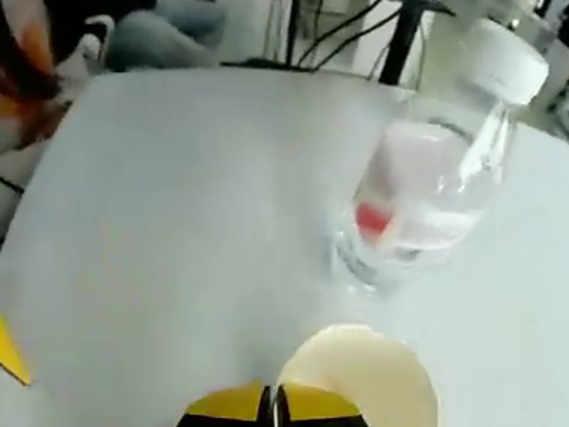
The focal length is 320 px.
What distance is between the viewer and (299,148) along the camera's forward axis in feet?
0.928

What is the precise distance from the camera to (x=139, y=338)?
173 mm

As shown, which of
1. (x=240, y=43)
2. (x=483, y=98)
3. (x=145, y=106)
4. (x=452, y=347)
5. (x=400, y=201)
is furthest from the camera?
(x=240, y=43)

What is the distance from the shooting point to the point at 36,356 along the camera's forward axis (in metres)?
0.149

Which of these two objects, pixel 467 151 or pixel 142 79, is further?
pixel 142 79

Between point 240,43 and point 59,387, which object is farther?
point 240,43

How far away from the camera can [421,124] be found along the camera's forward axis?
11.2cm

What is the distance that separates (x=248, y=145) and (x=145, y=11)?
3.685 feet

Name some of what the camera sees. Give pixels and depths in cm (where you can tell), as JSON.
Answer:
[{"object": "cup", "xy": [372, 406]}, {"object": "bottle", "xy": [432, 180], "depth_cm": 11.0}, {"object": "seated person", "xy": [70, 6]}]

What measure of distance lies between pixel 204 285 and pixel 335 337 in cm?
11.0

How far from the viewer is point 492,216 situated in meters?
0.273

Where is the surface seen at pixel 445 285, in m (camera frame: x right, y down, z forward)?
(0.127, 0.055, 0.223)

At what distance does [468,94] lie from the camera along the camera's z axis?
0.093 meters

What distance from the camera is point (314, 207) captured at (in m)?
0.248

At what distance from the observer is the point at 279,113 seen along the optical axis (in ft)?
1.017

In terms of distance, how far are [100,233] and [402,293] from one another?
22.6cm

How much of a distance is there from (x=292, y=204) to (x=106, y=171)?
161 millimetres

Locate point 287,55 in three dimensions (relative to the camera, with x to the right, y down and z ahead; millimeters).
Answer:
(26, -838, 1542)
